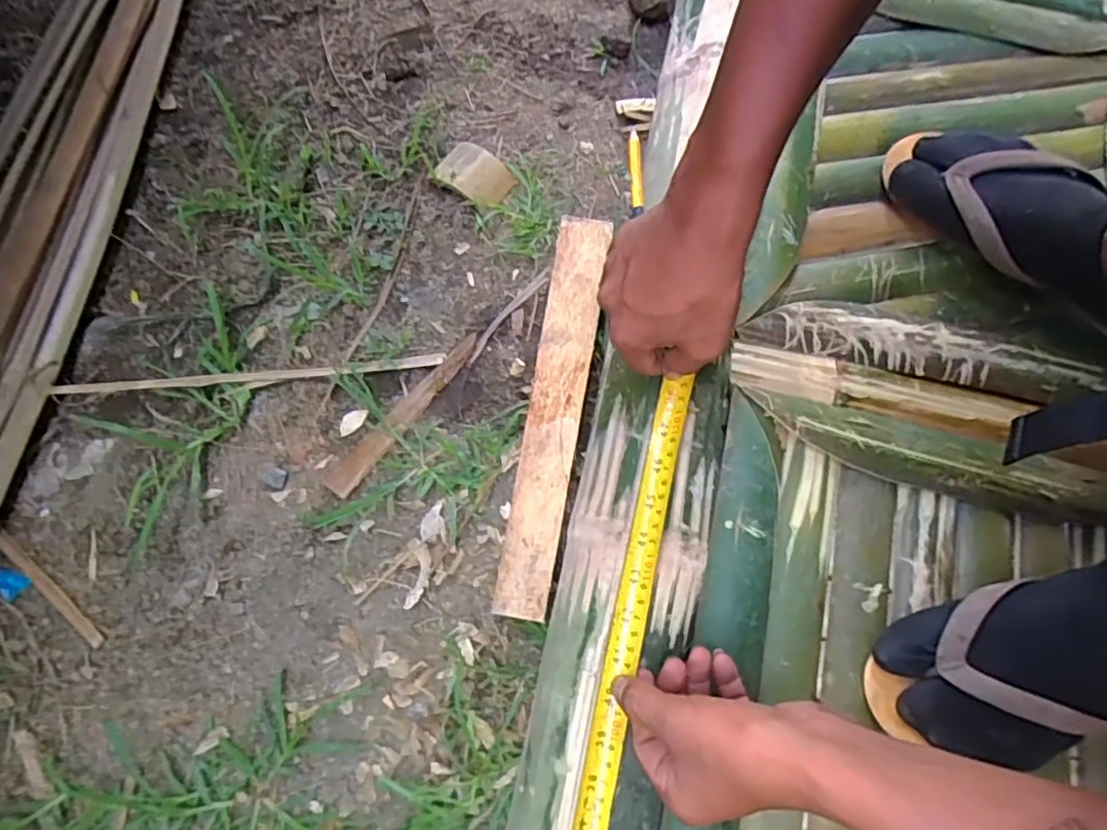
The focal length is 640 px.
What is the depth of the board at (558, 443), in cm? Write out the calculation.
Opposite edges: (590, 219), (517, 618)
Physical size ≈ 33.2 cm
Apparent size = √((590 - 517)² + (618 - 219)²) = 406 px
Depth = focal length × physical size / apparent size = 640 × 33.2 / 406 = 52.3 cm
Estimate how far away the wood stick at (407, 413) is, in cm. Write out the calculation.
Opposite edges: (474, 332), (330, 491)
Physical size ≈ 19.0 cm
Apparent size = √((474 - 330)² + (491 - 332)²) = 215 px
Depth = focal length × physical size / apparent size = 640 × 19.0 / 215 = 56.6 cm
